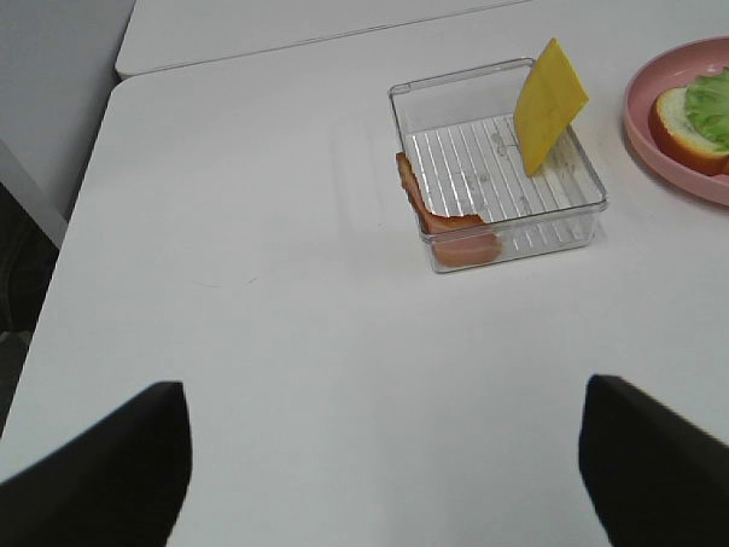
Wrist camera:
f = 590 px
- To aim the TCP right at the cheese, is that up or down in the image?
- up
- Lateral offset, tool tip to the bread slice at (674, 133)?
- 23.5 centimetres right
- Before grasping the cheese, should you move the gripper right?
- yes
